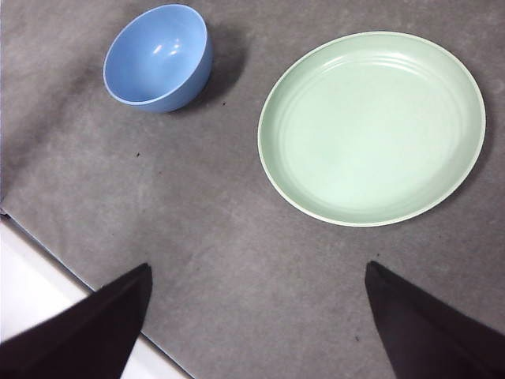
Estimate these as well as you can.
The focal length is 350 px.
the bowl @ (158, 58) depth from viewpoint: 46 centimeters
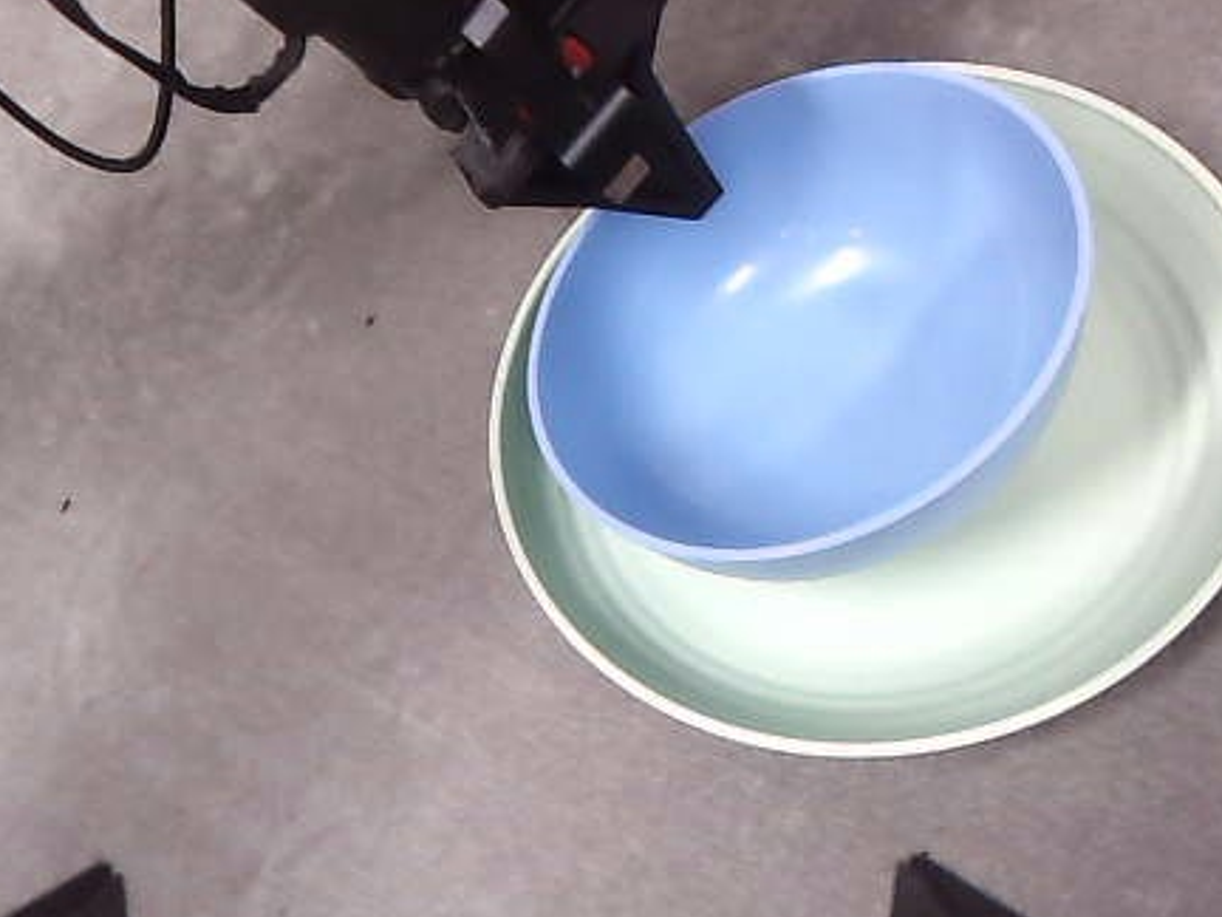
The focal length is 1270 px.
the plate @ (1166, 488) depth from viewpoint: 32 centimeters
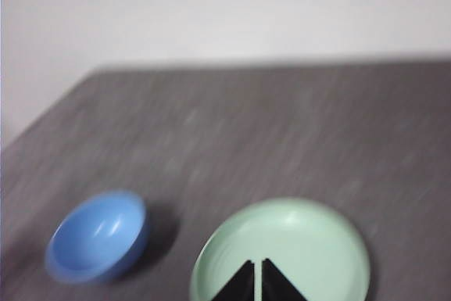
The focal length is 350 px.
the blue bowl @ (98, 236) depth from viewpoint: 52 centimeters
